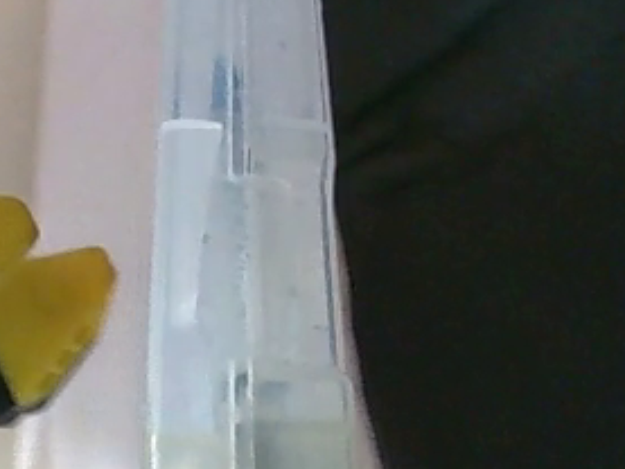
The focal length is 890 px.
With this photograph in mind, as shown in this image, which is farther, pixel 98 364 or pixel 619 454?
pixel 98 364

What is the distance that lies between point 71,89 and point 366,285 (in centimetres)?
47.1

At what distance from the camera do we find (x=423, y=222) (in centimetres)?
26.4

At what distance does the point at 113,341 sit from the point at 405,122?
34.4 cm

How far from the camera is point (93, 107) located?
0.642 meters

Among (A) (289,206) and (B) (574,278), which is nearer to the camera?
(A) (289,206)

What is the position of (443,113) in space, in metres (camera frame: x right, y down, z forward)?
(0.037, -0.034, 0.260)

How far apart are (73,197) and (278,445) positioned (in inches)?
24.10

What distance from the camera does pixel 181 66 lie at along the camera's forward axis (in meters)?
0.094

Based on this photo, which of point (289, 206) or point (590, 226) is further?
point (590, 226)

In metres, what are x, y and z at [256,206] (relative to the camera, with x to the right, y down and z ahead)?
(-0.005, -0.003, 0.084)

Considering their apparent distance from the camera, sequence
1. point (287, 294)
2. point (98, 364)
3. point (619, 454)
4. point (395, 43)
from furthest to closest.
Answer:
point (98, 364)
point (395, 43)
point (619, 454)
point (287, 294)

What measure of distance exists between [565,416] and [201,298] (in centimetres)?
15.4

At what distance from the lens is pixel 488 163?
0.802ft

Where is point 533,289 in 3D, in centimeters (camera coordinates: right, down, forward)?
(5.5, 1.4, 22.4)

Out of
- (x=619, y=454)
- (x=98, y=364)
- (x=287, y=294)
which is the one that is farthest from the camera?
(x=98, y=364)

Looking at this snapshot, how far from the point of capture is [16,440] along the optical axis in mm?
729

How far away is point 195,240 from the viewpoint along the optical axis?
81mm

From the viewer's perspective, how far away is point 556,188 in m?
0.224

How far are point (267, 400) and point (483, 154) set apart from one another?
0.185 m

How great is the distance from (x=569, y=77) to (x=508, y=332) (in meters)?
0.064

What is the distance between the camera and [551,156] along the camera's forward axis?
0.226m

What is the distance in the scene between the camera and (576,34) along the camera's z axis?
8.71 inches
